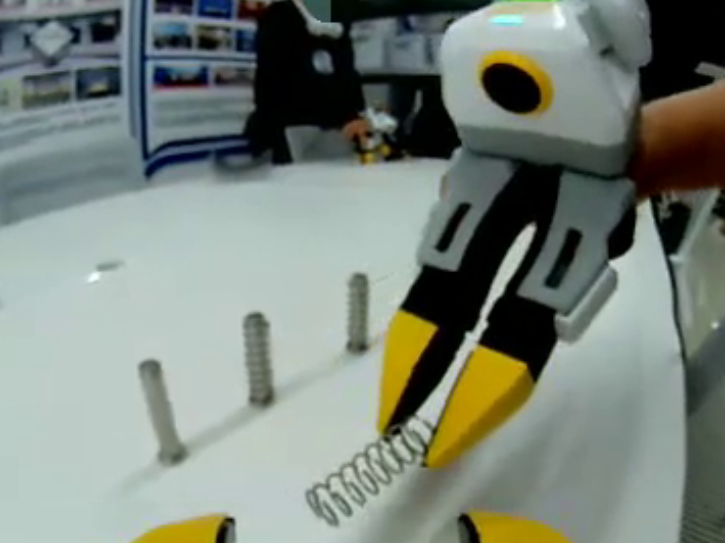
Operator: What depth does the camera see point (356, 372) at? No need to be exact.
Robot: 29 cm
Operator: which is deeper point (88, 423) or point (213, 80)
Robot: point (213, 80)
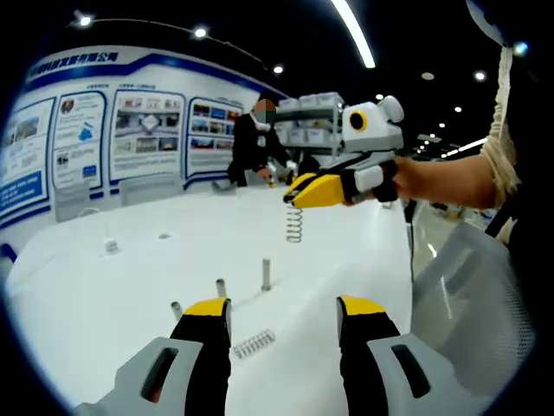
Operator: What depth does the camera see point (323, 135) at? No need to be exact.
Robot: 232 cm
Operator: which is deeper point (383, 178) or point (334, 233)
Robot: point (334, 233)
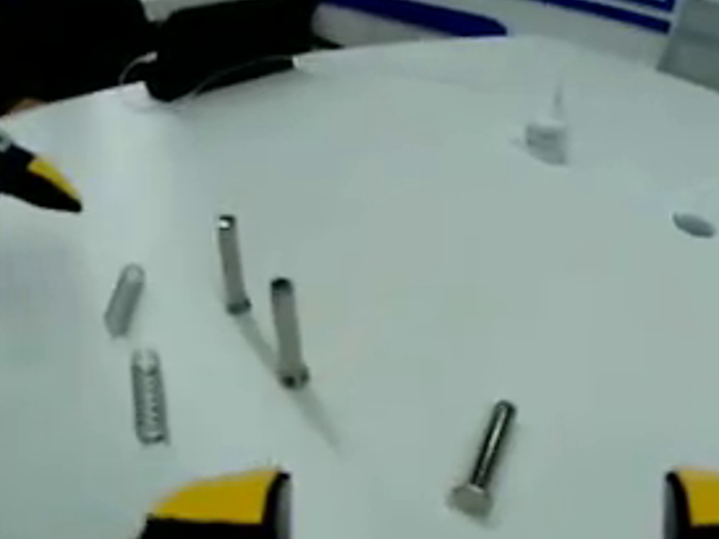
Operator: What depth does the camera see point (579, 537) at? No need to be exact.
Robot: 19 cm
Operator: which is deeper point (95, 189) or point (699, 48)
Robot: point (699, 48)
